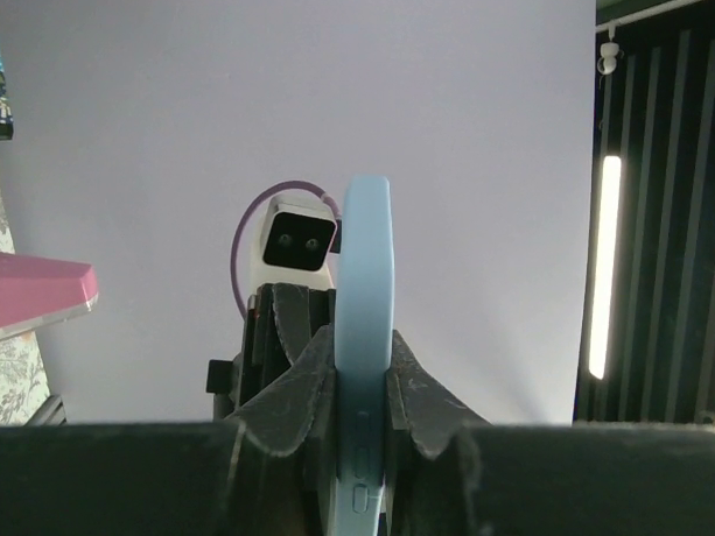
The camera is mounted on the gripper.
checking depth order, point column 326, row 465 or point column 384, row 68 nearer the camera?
point column 326, row 465
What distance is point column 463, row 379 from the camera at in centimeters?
94.3 centimeters
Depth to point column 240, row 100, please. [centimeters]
76.6 centimeters
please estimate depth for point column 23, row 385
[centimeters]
71.6 centimeters
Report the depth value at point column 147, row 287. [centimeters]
81.0 centimeters
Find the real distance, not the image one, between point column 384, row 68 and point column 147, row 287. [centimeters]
51.2 centimeters
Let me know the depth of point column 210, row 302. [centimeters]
83.2 centimeters
